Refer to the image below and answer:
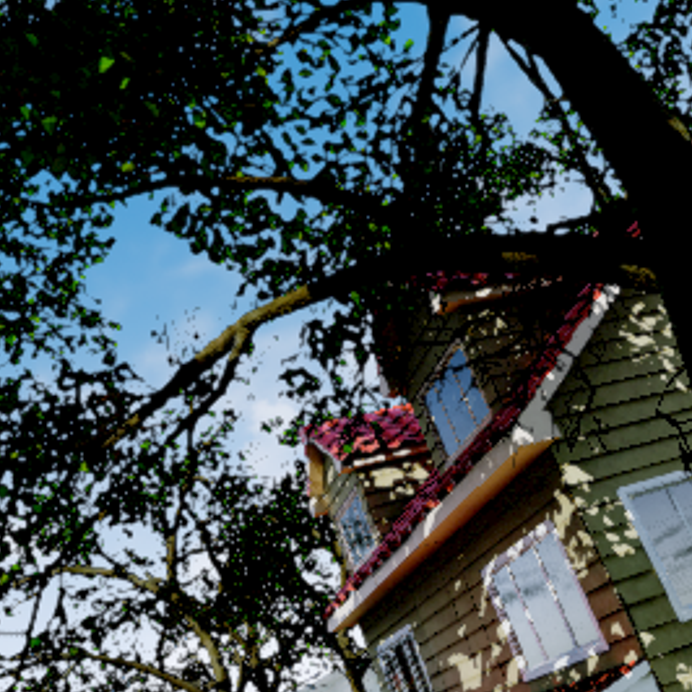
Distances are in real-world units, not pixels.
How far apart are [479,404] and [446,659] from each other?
4.32m

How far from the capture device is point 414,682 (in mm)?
13236

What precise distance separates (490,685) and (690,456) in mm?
5199

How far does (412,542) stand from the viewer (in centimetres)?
1103

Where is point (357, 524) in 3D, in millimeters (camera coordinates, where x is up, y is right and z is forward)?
(-3169, 206, 14455)

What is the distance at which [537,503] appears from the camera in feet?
29.3

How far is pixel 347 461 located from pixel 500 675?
10.9ft

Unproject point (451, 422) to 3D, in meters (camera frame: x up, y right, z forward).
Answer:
(-1.01, 1.34, 10.56)

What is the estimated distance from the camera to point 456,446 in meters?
10.5

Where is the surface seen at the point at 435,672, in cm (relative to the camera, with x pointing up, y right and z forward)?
(-492, 134, 1223)

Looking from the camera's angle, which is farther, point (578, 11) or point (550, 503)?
point (550, 503)

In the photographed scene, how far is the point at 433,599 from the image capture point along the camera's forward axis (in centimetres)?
1190

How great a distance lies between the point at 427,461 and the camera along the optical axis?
14.4 m

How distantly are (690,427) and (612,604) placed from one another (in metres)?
2.31

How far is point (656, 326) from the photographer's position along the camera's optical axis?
32.0ft

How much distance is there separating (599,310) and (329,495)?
7637 millimetres

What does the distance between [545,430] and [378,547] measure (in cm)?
555

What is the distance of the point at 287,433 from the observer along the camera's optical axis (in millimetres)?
37352

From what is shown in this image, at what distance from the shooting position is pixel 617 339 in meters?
9.54

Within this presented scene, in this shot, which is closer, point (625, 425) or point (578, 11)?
point (578, 11)
